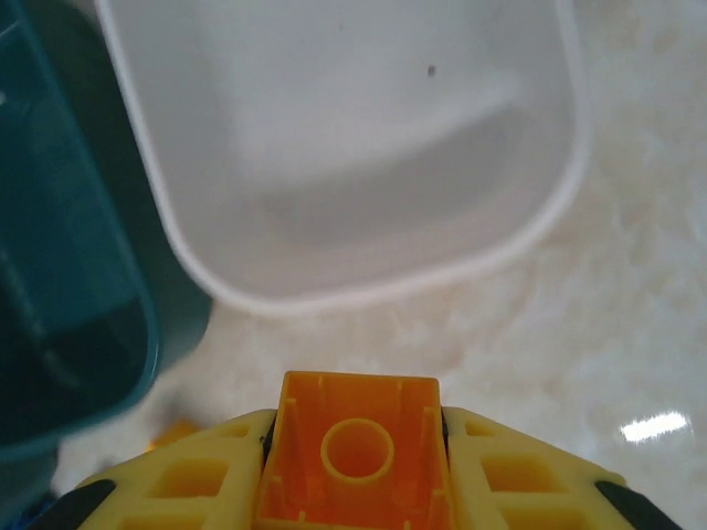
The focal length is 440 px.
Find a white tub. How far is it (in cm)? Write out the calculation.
Position in the image: (331, 287)
Endpoints: (144, 158), (588, 158)
Apparent size = 588 - 144 = 444 px
Physical size ≈ 16.5 cm
Depth = focal length × physical size / apparent size = 440 × 16.5 / 444 = 16.4 cm
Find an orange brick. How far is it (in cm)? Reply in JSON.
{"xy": [354, 453], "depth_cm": 8.3}
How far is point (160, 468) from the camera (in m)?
0.066
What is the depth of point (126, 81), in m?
0.173
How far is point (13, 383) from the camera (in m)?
0.263
